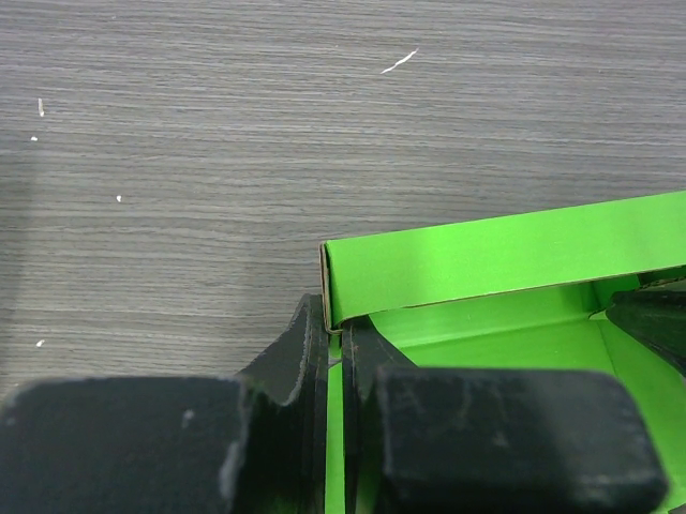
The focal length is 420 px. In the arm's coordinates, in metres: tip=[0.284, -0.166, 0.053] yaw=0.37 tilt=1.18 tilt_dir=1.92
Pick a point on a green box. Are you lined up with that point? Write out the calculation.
Green box: at (498, 291)
Where the gripper would land, going straight down: (334, 310)
Error right in the picture ≈ 0.041 m
Error up in the picture ≈ -0.003 m
Picture right, in the arm's axes = (cos(yaw), sin(yaw)) = (cos(0.37), sin(0.37)) = (0.932, 0.362)
Picture up, in the arm's axes = (-sin(yaw), cos(yaw)) = (-0.362, 0.932)
Move = error right * picture right + error up * picture up = 0.041 * (0.932, 0.362) + (-0.003) * (-0.362, 0.932) = (0.039, 0.012) m
Target = tip + move = (0.284, -0.166) + (0.039, 0.012) = (0.323, -0.154) m
Length of the move = sqrt(0.039^2 + 0.012^2) = 0.041 m
Lined up (within 0.02 m)? 0.041 >= 0.02, so no
